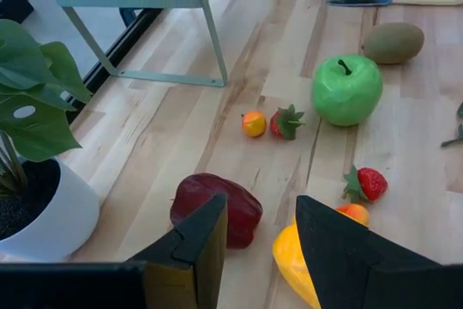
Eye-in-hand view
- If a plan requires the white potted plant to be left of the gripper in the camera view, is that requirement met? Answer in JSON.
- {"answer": "yes"}
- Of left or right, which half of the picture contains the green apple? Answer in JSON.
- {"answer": "right"}
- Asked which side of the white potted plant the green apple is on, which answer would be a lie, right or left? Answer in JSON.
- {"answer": "left"}
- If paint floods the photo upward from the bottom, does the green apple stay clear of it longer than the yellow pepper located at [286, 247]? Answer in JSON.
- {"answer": "yes"}
